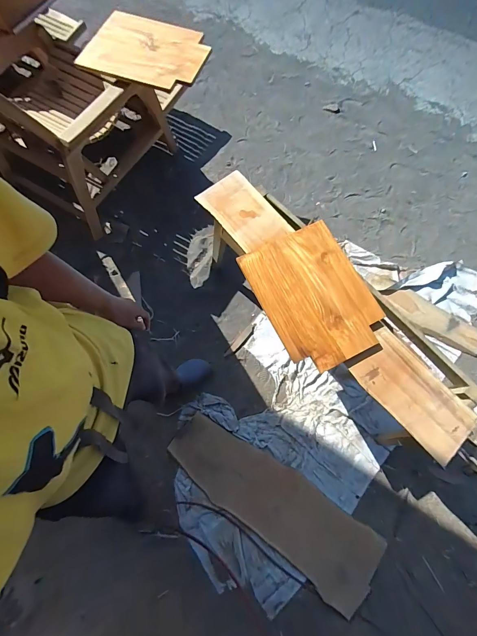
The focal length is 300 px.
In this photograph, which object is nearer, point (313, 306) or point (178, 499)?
point (313, 306)

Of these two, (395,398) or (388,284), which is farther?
(388,284)

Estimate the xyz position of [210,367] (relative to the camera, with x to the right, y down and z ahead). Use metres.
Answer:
(-0.129, 0.229, 1.404)

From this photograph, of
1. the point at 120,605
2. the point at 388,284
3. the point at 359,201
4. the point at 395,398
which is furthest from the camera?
the point at 359,201

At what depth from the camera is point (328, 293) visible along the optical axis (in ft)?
3.429

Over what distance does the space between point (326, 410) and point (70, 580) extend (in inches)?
46.72

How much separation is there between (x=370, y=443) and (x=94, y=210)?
5.560ft

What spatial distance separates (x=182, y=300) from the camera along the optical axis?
1506 millimetres

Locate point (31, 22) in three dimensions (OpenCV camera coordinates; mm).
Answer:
(-876, -1253, 1287)

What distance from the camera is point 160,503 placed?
3.986 feet

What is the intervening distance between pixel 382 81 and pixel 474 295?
4.637ft

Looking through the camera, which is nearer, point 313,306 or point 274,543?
point 313,306

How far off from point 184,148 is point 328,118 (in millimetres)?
873

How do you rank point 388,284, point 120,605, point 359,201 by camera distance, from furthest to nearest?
point 359,201, point 388,284, point 120,605

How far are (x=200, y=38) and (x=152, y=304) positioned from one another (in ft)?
3.779

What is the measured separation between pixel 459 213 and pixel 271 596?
79.22 inches

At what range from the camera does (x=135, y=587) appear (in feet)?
3.795

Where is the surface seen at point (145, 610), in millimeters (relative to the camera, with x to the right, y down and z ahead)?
(-342, 1081, 1122)

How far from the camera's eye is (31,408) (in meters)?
0.265

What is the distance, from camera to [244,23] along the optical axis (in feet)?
6.446

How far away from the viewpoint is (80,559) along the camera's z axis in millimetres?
1166

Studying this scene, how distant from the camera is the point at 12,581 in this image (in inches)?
42.28

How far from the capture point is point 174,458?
128.8 centimetres
